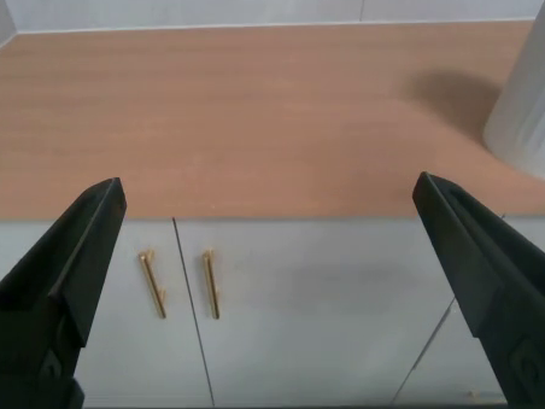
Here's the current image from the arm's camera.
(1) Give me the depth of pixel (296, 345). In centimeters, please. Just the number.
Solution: 72.6
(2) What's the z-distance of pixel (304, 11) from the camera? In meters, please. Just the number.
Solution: 0.880
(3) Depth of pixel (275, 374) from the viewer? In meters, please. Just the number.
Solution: 0.836
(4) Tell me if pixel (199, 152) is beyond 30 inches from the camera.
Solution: no
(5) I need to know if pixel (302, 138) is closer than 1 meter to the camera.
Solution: yes
